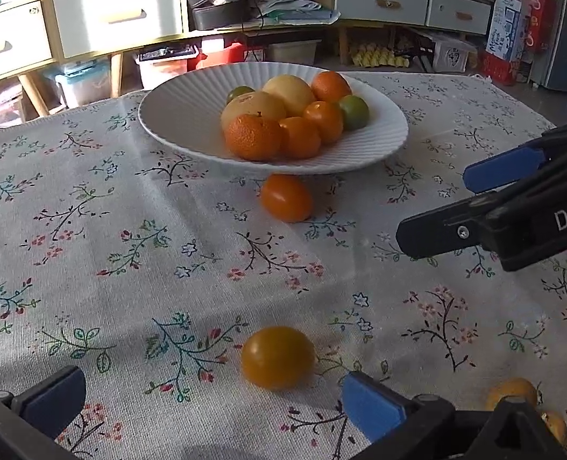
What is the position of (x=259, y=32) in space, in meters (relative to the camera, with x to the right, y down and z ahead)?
(-0.055, -0.662, 1.226)

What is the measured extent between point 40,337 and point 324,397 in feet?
0.467

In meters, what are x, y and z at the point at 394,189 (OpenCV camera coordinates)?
(0.084, -0.031, 0.293)

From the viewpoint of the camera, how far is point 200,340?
0.183 meters

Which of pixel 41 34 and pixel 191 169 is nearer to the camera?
pixel 191 169

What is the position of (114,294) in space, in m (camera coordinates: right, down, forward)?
(-0.089, 0.033, 0.196)

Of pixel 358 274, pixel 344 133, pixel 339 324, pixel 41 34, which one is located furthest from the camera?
pixel 41 34

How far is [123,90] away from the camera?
118.6cm

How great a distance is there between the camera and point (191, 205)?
0.849ft

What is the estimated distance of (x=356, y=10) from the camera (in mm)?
1303

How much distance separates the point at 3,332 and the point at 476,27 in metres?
2.086

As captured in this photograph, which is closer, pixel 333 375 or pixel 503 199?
pixel 503 199

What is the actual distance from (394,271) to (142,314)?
0.146 m

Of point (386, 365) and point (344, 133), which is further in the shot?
point (344, 133)

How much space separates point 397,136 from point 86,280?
23.3 cm

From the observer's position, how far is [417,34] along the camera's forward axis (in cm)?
158.2

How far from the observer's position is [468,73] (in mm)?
1725

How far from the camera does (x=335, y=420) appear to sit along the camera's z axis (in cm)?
16.1

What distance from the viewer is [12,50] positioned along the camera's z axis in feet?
2.782

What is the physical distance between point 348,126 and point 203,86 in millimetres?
140

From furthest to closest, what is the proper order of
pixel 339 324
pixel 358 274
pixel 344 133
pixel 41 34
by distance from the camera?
pixel 41 34
pixel 344 133
pixel 358 274
pixel 339 324

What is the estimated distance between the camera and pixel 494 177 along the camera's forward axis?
20.7 cm

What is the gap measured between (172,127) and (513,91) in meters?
1.974
